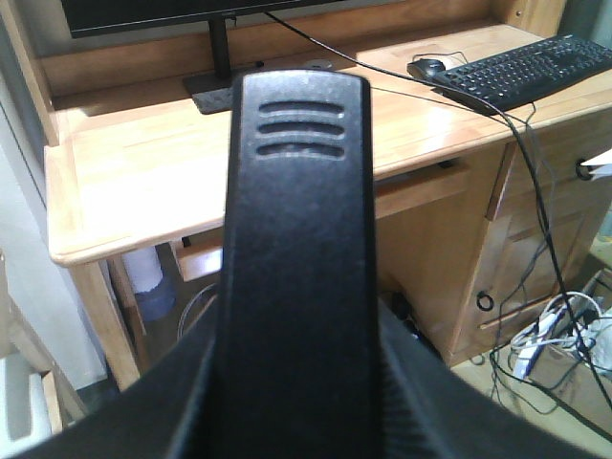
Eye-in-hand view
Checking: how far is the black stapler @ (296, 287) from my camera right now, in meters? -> approx. 0.092 m
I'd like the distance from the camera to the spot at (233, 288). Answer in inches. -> approx. 3.6 in
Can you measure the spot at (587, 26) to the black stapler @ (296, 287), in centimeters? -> approx. 176.7 cm
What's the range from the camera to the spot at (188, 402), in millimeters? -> approx. 72 mm
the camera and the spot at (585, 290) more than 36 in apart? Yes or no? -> yes
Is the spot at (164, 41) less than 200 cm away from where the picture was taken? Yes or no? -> yes
